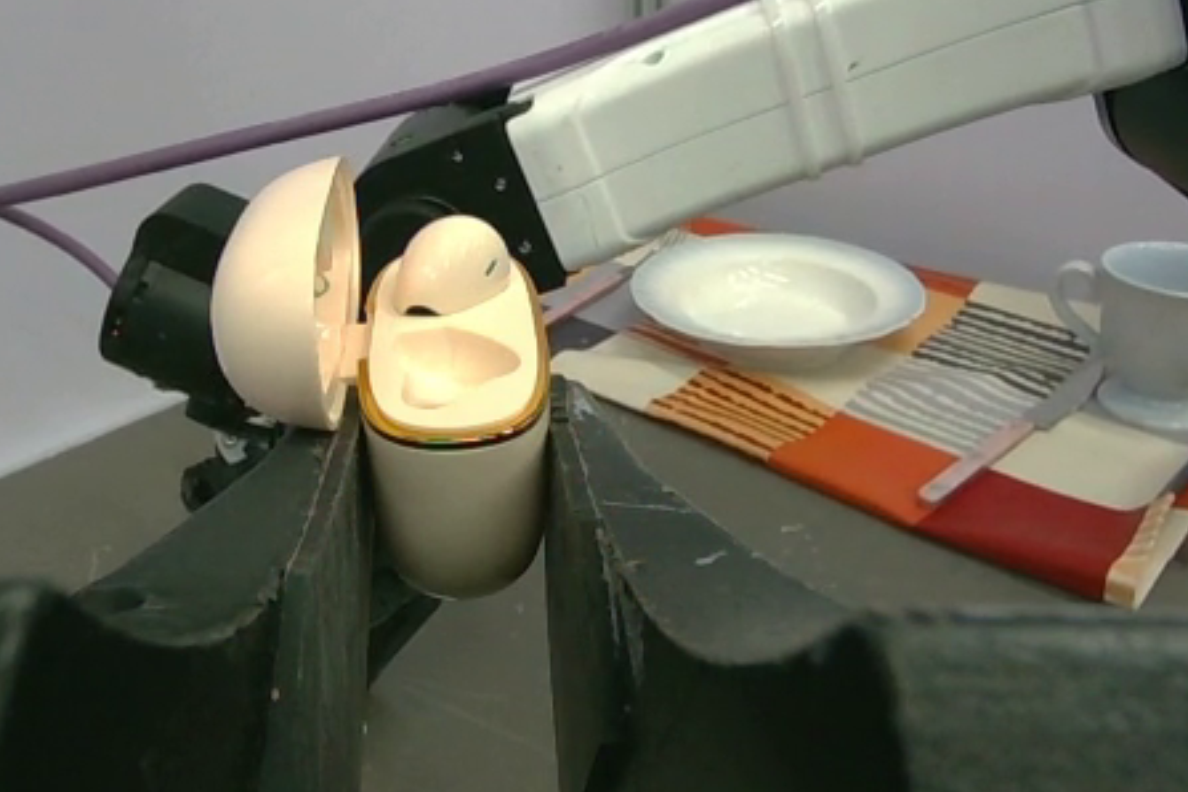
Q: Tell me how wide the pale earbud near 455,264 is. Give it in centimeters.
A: 1.5 cm
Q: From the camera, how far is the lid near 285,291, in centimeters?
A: 11.1 cm
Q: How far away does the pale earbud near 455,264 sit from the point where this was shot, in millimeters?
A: 135 mm
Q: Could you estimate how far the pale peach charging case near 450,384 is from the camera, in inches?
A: 4.7 in
